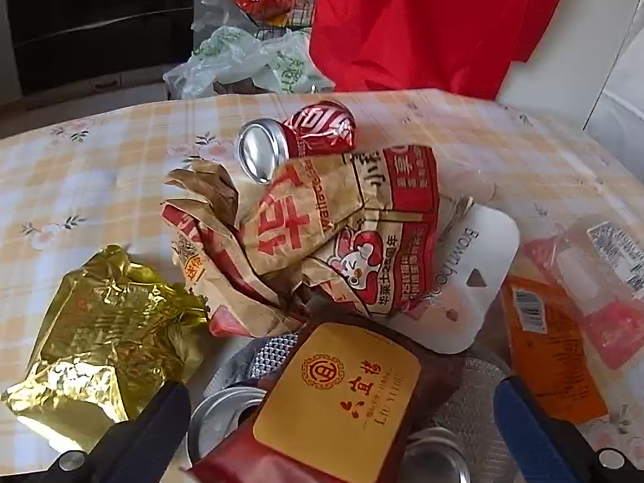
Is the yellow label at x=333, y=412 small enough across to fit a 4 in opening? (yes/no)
yes
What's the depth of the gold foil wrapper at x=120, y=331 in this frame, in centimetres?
Approximately 17.7 cm.
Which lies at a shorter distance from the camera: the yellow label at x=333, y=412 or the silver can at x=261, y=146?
It looks like the yellow label is nearer.
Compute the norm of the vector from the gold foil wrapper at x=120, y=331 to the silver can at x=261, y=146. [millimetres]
I get 176 mm.
